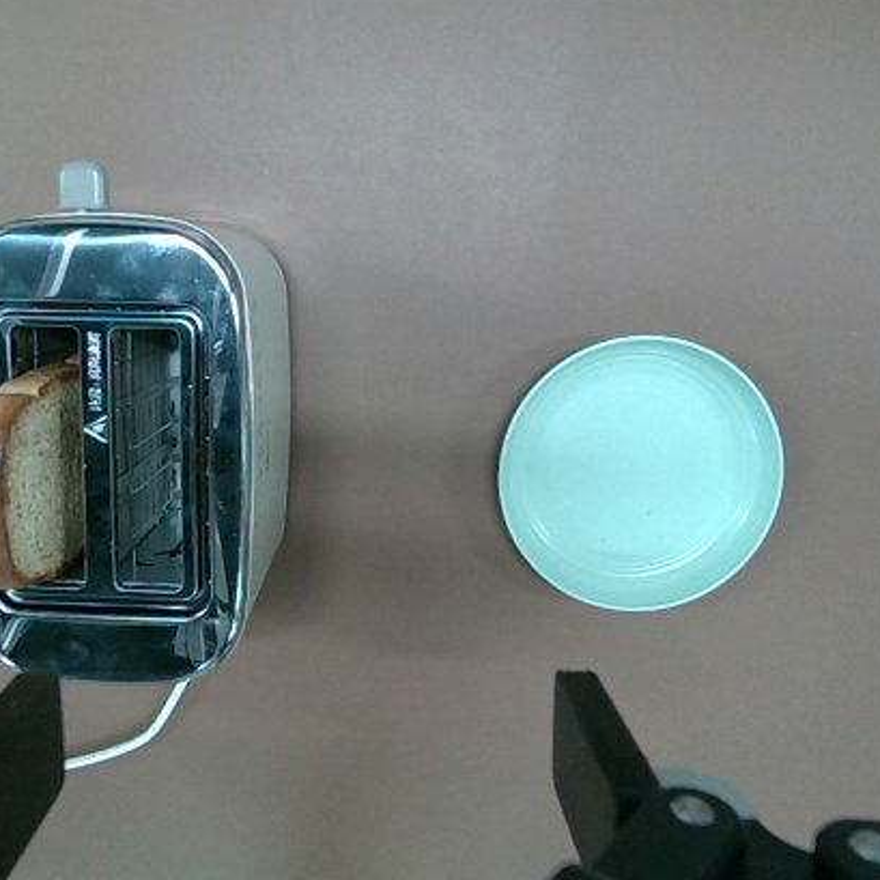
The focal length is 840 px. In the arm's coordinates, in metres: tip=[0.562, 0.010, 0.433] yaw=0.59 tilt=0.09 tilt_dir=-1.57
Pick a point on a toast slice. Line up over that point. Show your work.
Toast slice: pixel (24, 472)
Going straight down, the gripper lands at: (379, 361)
Gap right in the image ≈ -0.165 m
Gap up in the image ≈ -0.020 m
Image right, in the arm's axes = (cos(yaw), sin(yaw)) = (cos(0.59), sin(0.59)) = (0.831, 0.556)
Image up, in the arm's axes = (-sin(yaw), cos(yaw)) = (-0.556, 0.831)
Move = gap right × image right + gap up × image up = -0.165 × (0.831, 0.556) + (-0.020) × (-0.556, 0.831) = (-0.126, -0.108) m
Target = tip + move = (0.562, 0.010) + (-0.126, -0.108) = (0.436, -0.098) m
Distance to move = √((-0.126)² + (-0.108)²) = 0.166 m
Lined up before the move (within 0.02 m)? 0.166 ≥ 0.02, so no
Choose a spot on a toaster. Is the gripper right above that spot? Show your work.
Toaster: pixel (121, 446)
Going straight down, the gripper lands at: (379, 361)
Gap right in the image ≈ -0.131 m
Gap up in the image ≈ -0.018 m
Image right, in the arm's axes = (cos(yaw), sin(yaw)) = (cos(0.59), sin(0.59)) = (0.831, 0.556)
Image up, in the arm's axes = (-sin(yaw), cos(yaw)) = (-0.556, 0.831)
Move = gap right × image right + gap up × image up = -0.131 × (0.831, 0.556) + (-0.018) × (-0.556, 0.831) = (-0.099, -0.088) m
Target = tip + move = (0.562, 0.010) + (-0.099, -0.088) = (0.463, -0.078) m
Distance to move = √((-0.099)² + (-0.088)²) = 0.132 m
Lined up (within 0.02 m)? 0.132 ≥ 0.02, so no
